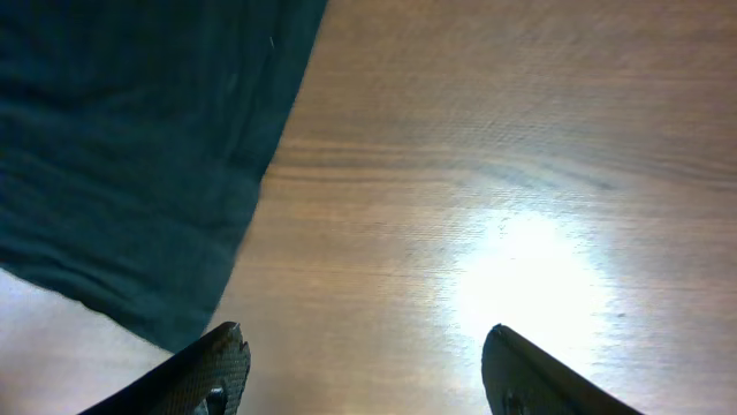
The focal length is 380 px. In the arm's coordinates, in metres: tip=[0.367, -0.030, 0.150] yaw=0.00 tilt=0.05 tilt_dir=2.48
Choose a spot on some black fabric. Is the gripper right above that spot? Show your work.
Black fabric: at (150, 85)
Spot straight below the gripper: (377, 164)
Offset right in the picture ≈ -0.143 m
Offset up in the picture ≈ 0.047 m
Picture right, in the arm's axes = (cos(yaw), sin(yaw)) = (cos(0.00), sin(0.00)) = (1.000, 0.000)
Picture up, in the arm's axes = (-sin(yaw), cos(yaw)) = (0.000, 1.000)
Move = offset right * picture right + offset up * picture up = -0.143 * (1.000, 0.000) + 0.047 * (0.000, 1.000) = (-0.143, 0.047) m
New position = tip + move = (0.367, -0.030) + (-0.143, 0.047) = (0.224, 0.017) m
Length of the move = sqrt((-0.143)^2 + 0.047^2) = 0.151 m
Lined up (within 0.02 m)? 0.151 >= 0.02, so no
